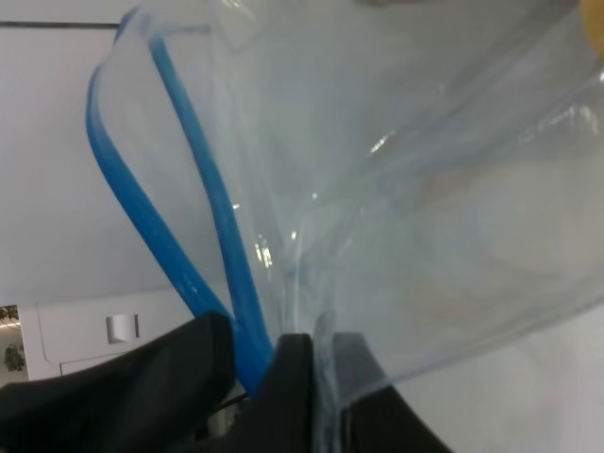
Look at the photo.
What's the depth to the spot at (560, 333) (cm)? Just the number. Answer: 28.9
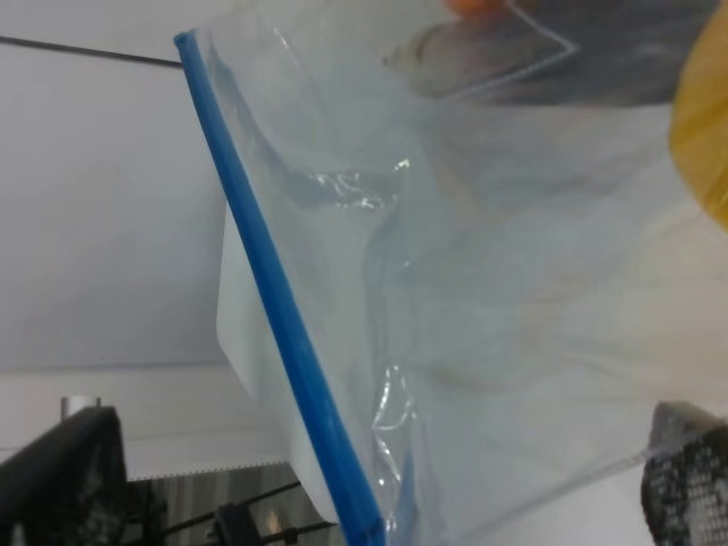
What's the depth to the spot at (686, 455) (cm)? Just the number. Answer: 10.6
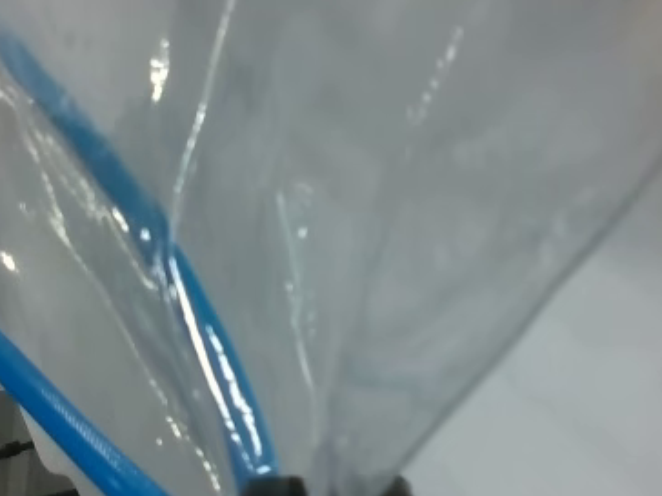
What's the depth to the spot at (630, 375) (cm)? Just the number. Answer: 20.6
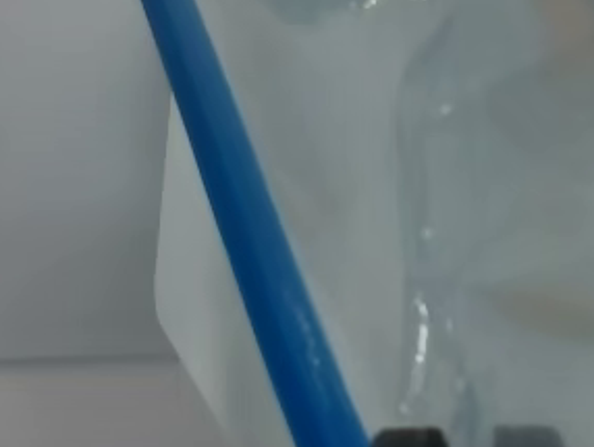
What's the depth to the spot at (231, 410) (cm)? Just the number. Answer: 79.6
